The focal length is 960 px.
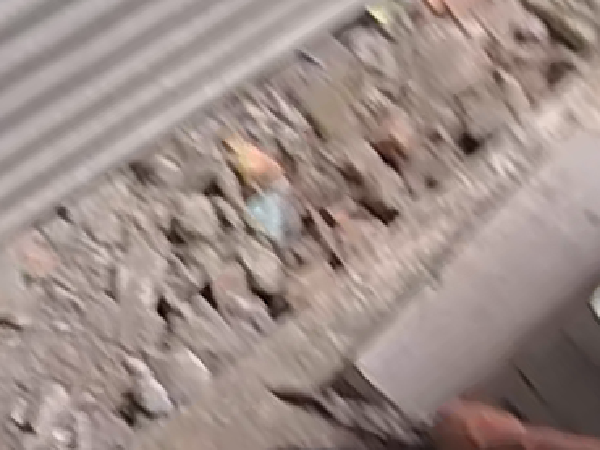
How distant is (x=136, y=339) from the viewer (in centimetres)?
148.1

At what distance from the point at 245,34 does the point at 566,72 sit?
62.2 centimetres

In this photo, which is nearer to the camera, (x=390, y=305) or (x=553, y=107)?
(x=390, y=305)

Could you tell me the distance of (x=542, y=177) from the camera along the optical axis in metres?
1.595

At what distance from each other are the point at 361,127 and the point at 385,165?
0.083 metres

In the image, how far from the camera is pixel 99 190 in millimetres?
1532

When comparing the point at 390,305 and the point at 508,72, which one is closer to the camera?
the point at 390,305

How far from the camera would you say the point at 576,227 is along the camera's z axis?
4.933ft

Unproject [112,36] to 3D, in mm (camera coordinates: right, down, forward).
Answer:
(-264, -265, 1335)

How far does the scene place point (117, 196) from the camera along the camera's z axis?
1.542 m

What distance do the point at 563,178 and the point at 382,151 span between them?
0.309m

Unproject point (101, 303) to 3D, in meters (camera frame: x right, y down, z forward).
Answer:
(-0.310, 0.122, 1.487)

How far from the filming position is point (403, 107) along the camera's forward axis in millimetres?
1720

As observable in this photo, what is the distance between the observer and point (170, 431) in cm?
139.4

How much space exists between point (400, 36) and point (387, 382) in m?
0.688

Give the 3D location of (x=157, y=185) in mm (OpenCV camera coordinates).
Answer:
(-232, -65, 1555)

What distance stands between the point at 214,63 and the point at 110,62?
0.685ft

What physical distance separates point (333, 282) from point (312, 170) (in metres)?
0.222

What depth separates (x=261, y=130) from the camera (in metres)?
1.663

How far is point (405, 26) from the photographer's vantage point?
5.852 feet
